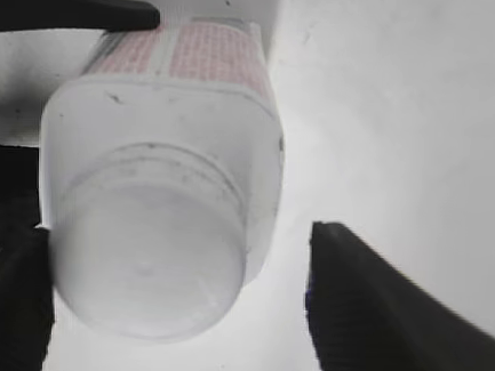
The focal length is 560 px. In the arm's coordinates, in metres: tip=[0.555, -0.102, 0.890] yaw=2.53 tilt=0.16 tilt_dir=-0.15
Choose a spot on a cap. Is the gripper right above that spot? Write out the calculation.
Cap: pixel (145, 261)
Going straight down, the gripper lands at: (182, 266)
Offset right in the picture: about -0.005 m
Offset up in the picture: about 0.011 m
Picture right, in the arm's axes = (cos(yaw), sin(yaw)) = (cos(2.53), sin(2.53)) = (-0.819, 0.574)
Picture up, in the arm's axes = (-sin(yaw), cos(yaw)) = (-0.574, -0.819)
Move = offset right * picture right + offset up * picture up = -0.005 * (-0.819, 0.574) + 0.011 * (-0.574, -0.819) = (-0.002, -0.012) m
Goal = tip + move = (0.555, -0.102) + (-0.002, -0.012) = (0.553, -0.114) m
Length of the move = sqrt((-0.002)^2 + (-0.012)^2) = 0.012 m
Lined up (within 0.02 m)? 0.012 < 0.02, so yes
